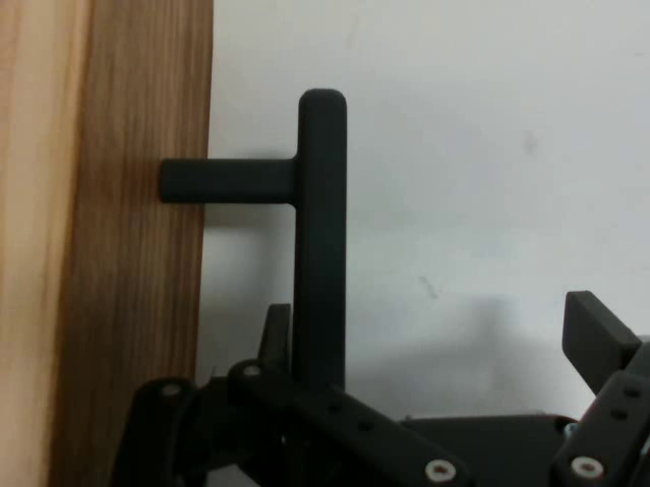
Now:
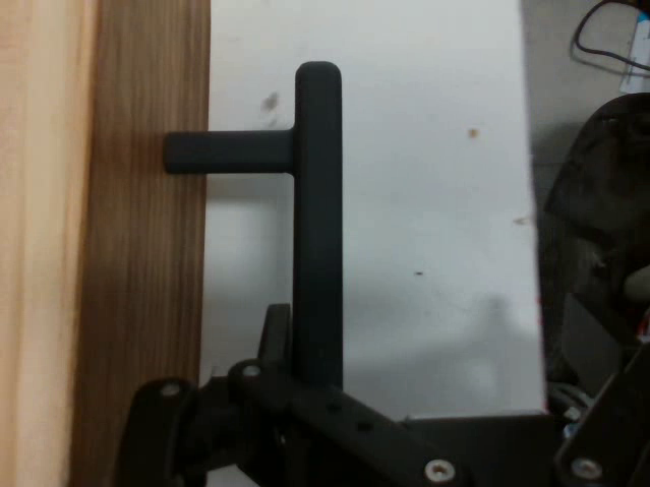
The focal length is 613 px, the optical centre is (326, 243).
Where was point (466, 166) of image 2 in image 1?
out of view
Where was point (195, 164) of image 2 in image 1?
moved
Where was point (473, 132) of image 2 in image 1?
out of view
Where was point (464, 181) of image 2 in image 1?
out of view
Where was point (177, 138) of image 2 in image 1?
moved
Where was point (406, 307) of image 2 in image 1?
out of view
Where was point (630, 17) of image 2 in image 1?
out of view
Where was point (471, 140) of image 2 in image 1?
out of view
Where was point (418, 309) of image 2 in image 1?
out of view
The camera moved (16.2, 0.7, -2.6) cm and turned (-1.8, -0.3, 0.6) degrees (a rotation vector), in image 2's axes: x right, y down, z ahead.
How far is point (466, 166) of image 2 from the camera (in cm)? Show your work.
Match in image 1: out of view, so can't triangulate
Depth ≈ 24.6 cm
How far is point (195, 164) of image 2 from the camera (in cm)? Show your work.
Match in image 1: it moved, so can't triangulate
Depth ≈ 18.2 cm
